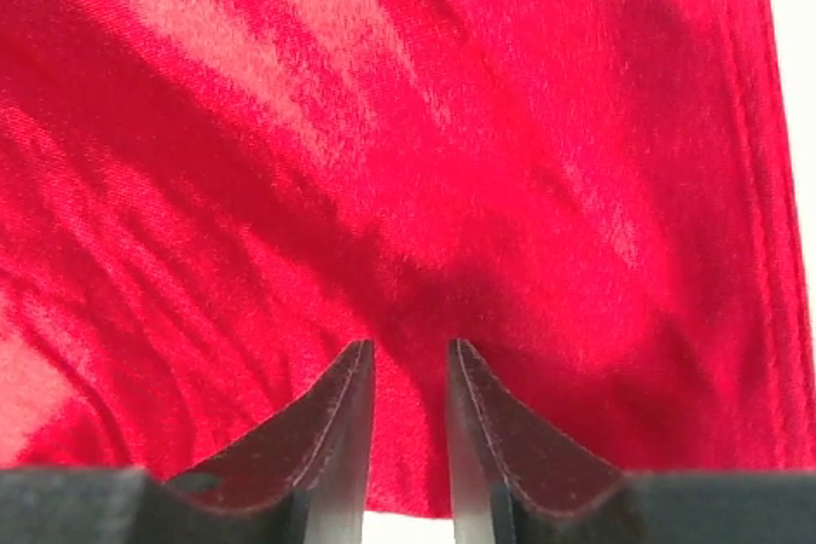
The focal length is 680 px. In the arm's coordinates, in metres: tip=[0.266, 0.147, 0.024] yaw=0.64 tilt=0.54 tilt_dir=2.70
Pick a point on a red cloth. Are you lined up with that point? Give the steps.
Red cloth: pixel (219, 113)
Spot straight below the gripper: (414, 346)
Offset right in the image ≈ -0.042 m
Offset up in the image ≈ 0.050 m
Image right, in the arm's axes = (cos(yaw), sin(yaw)) = (cos(0.64), sin(0.64)) = (0.802, 0.597)
Image up, in the arm's axes = (-sin(yaw), cos(yaw)) = (-0.597, 0.802)
Move = offset right × image right + offset up × image up = -0.042 × (0.802, 0.597) + 0.050 × (-0.597, 0.802) = (-0.064, 0.015) m
Target = tip + move = (0.266, 0.147) + (-0.064, 0.015) = (0.202, 0.162) m
Distance to move = √((-0.064)² + 0.015²) = 0.066 m
Lined up (within 0.02 m)? 0.066 ≥ 0.02, so no
